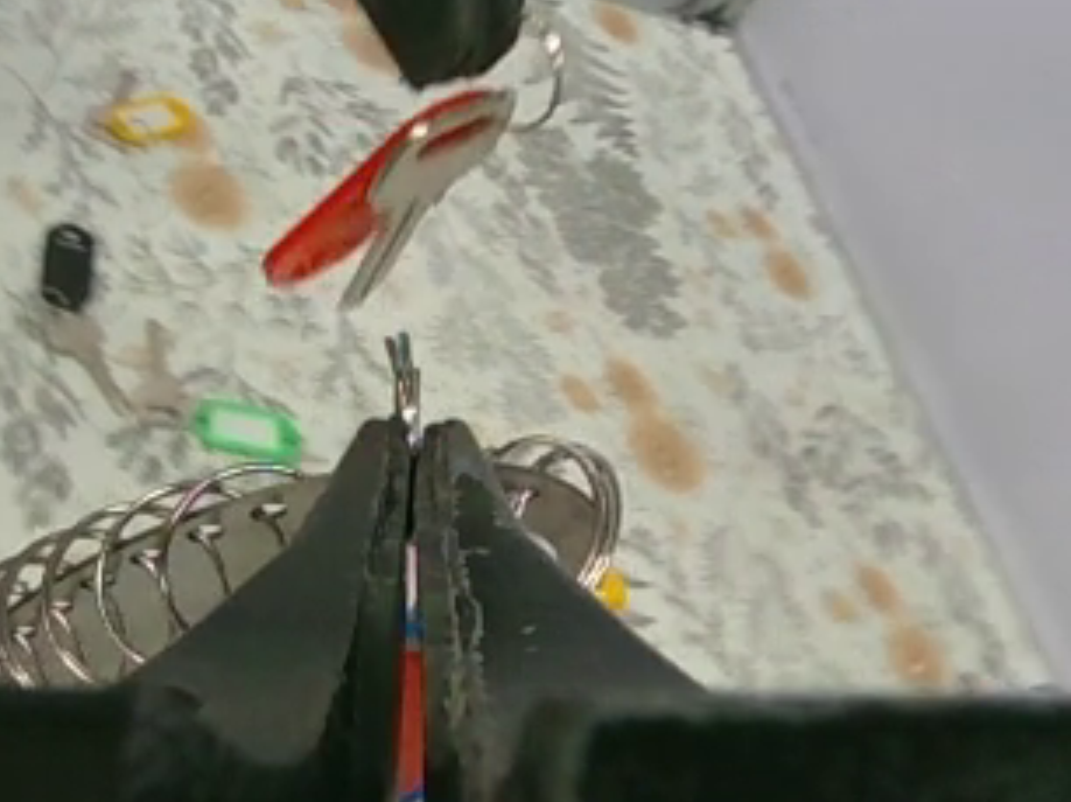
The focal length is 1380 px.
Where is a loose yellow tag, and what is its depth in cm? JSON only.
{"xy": [141, 120], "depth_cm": 64.3}
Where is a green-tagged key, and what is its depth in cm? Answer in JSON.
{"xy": [243, 429], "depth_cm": 56.8}
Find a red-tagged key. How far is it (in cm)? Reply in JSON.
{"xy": [386, 194], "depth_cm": 20.7}
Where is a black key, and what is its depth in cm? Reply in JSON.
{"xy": [68, 264], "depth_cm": 56.5}
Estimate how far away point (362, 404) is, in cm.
61.3
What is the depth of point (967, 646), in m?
0.74
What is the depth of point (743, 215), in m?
0.89
